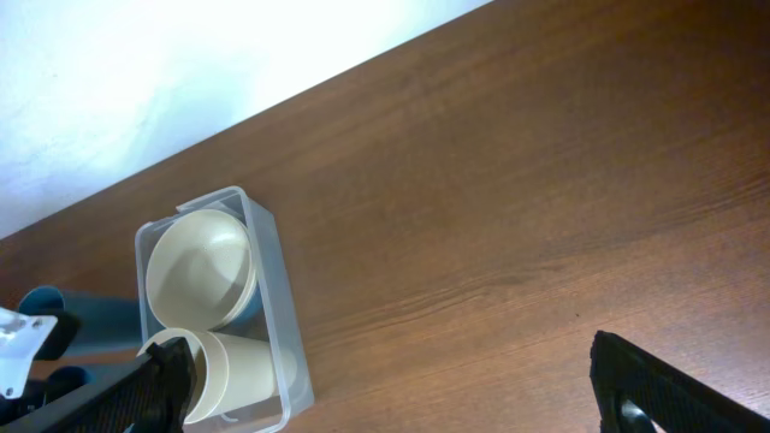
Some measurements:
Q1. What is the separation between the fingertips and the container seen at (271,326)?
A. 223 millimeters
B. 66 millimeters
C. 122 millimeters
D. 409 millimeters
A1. D. 409 millimeters

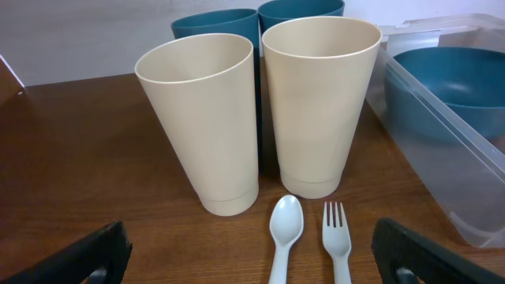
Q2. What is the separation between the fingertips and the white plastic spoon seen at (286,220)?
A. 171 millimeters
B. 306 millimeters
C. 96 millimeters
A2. A. 171 millimeters

